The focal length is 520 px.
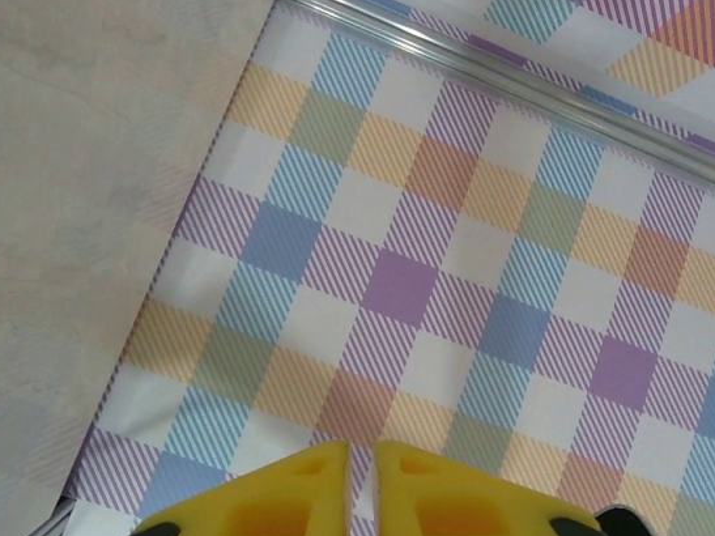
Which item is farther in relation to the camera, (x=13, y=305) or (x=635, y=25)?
(x=635, y=25)

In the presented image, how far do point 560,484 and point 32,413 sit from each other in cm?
65.6

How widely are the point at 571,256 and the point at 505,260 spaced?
103 mm

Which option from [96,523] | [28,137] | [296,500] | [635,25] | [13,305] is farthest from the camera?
[96,523]

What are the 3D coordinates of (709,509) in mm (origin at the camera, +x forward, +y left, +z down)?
(741, -514, 352)

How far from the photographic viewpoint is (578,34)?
0.63m

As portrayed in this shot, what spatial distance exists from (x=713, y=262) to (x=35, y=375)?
2.914 ft

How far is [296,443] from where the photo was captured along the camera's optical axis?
677 millimetres

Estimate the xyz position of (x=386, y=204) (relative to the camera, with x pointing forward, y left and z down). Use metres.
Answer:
(0.724, -0.040, -0.089)

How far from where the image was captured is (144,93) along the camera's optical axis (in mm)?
389

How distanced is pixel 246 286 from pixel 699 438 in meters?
0.69

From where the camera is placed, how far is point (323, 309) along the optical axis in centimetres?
69.8

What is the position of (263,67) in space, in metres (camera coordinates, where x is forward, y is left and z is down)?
(0.718, 0.132, -0.281)

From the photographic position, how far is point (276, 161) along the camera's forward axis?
70.9cm

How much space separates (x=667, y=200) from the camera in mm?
780

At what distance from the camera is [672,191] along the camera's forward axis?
0.78 metres

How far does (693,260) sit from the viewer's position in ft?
2.55

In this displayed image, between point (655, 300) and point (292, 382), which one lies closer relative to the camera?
point (292, 382)

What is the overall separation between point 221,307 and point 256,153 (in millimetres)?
216

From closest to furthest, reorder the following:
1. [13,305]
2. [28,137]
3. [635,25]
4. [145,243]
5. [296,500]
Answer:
[296,500]
[28,137]
[13,305]
[145,243]
[635,25]

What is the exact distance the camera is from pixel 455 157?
74.4 cm

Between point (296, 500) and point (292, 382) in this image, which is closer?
point (296, 500)

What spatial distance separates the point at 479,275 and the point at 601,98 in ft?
1.02
